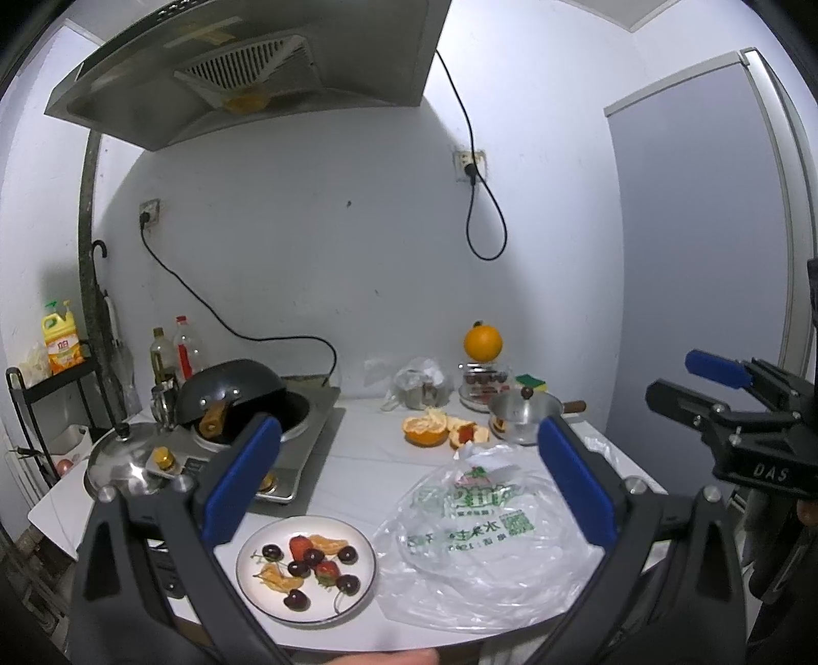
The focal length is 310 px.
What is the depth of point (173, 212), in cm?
71.5
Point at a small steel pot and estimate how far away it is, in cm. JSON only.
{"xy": [522, 415], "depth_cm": 59.9}
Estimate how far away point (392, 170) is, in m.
0.761
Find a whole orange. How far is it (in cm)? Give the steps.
Position in the image: (482, 343)
Edge pixels: (465, 335), (501, 352)
Size in the image = √((501 - 465)² + (352 - 335)²) = 40 px
Physical size ≈ 9.6 cm
Distance from the camera = focal length × physical size / size in the image = 310 × 9.6 / 40 = 74.4 cm
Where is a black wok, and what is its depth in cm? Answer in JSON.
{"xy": [230, 399], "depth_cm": 55.0}
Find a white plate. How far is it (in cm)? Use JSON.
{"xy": [366, 548], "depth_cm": 33.5}
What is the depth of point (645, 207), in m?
0.528
